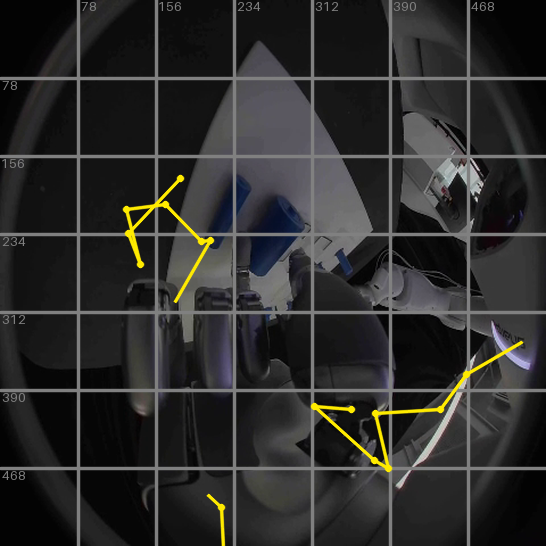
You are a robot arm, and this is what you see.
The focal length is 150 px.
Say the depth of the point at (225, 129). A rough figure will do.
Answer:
7 centimetres.
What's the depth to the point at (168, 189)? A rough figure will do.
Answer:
8 centimetres.
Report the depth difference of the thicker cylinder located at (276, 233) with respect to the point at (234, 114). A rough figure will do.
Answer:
5 centimetres.
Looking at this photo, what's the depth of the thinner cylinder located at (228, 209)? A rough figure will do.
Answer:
10 centimetres.
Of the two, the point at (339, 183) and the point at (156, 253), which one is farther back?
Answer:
The point at (339, 183).
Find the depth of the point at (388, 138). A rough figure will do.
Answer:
13 centimetres.
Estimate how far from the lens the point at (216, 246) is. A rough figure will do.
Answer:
11 centimetres.
